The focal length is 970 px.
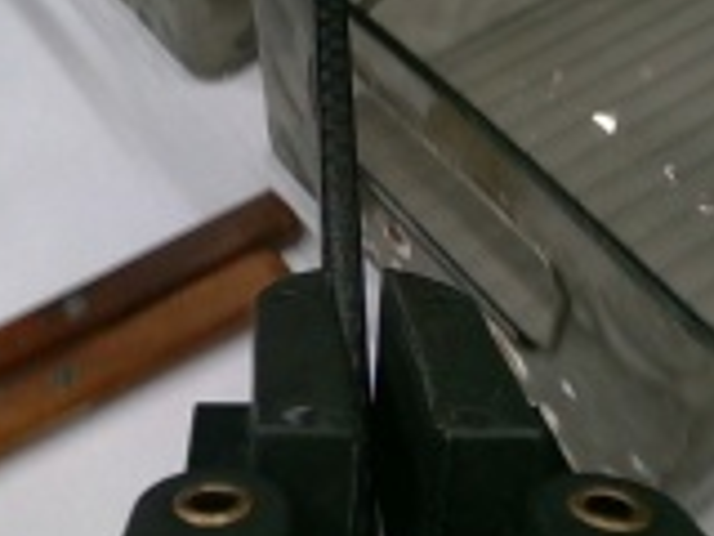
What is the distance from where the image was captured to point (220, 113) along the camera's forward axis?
0.291m

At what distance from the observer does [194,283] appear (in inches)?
9.51

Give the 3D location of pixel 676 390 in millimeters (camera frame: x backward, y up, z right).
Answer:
(-166, -20, 52)

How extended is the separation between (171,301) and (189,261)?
0.51 inches

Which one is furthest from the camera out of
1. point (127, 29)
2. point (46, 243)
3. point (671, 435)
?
point (127, 29)

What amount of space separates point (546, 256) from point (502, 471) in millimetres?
111

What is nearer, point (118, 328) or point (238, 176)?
point (118, 328)

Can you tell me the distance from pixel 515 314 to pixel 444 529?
0.130 metres

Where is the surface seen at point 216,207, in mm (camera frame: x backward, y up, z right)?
(-268, 17, -40)

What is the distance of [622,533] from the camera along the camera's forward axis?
2.64 inches

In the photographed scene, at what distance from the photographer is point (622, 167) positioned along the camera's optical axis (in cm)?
27.3

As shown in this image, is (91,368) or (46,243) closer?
(91,368)

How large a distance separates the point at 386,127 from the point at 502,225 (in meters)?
0.038

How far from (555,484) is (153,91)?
250 mm

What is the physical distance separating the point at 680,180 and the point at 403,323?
0.652 feet

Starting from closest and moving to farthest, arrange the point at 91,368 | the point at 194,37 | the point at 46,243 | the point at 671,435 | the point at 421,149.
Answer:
the point at 671,435
the point at 421,149
the point at 91,368
the point at 46,243
the point at 194,37

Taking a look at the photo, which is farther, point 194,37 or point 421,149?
point 194,37

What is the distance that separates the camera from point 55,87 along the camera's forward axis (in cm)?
30.2

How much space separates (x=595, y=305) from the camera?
17.3 centimetres

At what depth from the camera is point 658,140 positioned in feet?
0.915

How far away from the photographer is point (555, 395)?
0.666ft

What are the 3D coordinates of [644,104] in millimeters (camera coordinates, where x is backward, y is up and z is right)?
(-287, 47, 81)

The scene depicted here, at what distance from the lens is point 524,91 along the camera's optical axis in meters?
0.291
